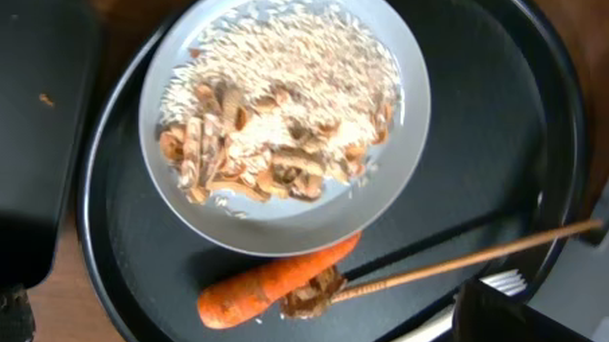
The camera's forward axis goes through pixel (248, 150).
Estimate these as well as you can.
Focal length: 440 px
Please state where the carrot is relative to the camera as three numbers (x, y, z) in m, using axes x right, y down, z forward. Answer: (-0.008, 0.105, 0.307)
